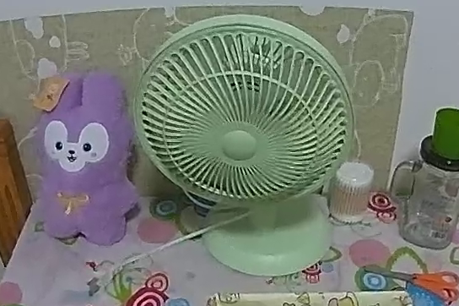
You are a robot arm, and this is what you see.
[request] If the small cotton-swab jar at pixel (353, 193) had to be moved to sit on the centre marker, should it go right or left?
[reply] left
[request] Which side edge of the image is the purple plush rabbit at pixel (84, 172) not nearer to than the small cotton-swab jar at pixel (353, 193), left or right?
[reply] right
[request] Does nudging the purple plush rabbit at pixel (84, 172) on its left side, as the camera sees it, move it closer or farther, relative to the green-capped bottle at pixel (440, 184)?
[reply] closer
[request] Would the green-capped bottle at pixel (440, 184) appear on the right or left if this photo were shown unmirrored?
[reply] right
